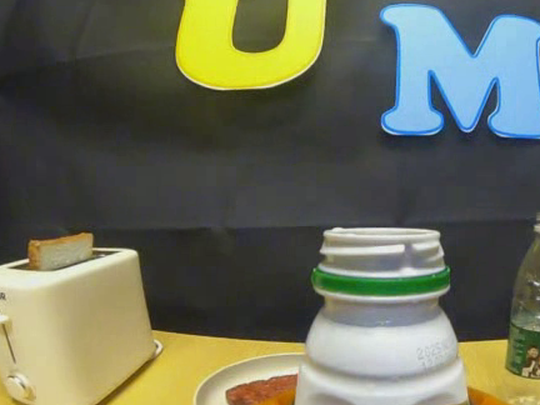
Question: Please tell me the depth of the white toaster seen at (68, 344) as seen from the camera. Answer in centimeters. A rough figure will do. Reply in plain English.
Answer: 32cm from the camera.

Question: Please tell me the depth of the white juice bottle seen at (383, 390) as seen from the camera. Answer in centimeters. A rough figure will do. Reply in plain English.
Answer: 9cm from the camera.

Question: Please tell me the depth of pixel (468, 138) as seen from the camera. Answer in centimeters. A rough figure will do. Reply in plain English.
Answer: 63cm from the camera.

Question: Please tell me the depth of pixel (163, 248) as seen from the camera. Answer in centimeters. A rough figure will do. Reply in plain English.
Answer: 68cm from the camera.

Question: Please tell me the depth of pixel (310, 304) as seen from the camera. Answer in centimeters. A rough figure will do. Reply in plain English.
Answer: 64cm from the camera.

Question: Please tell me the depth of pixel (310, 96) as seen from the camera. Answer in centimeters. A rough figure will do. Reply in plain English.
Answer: 66cm from the camera.

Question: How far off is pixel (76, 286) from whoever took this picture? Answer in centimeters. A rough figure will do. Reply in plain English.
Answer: It's roughly 35cm from the lens.

